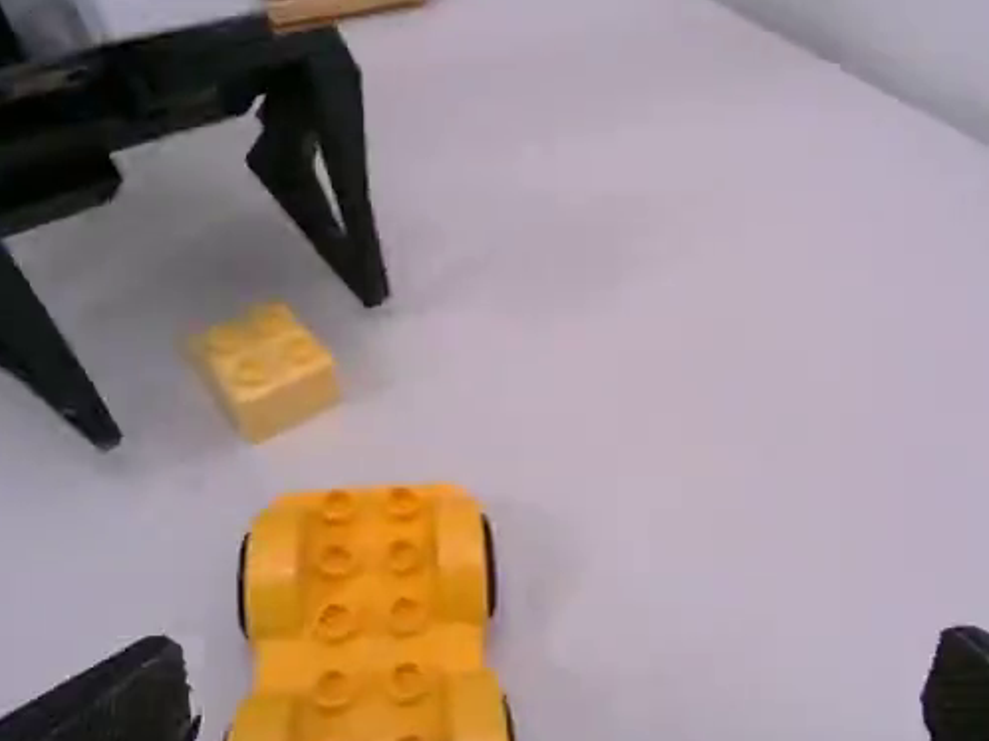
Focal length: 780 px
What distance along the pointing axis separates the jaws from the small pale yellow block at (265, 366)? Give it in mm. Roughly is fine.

The forward distance from the fingertips along the gripper's axis to the small pale yellow block at (265, 366) is 144 millimetres.

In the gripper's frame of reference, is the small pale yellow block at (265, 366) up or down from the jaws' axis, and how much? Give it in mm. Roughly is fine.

In the end effector's frame, the vertical correction needed to align with the small pale yellow block at (265, 366) is 23 millimetres down.

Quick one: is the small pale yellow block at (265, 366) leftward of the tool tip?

Yes.

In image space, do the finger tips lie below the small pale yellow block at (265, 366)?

Yes.

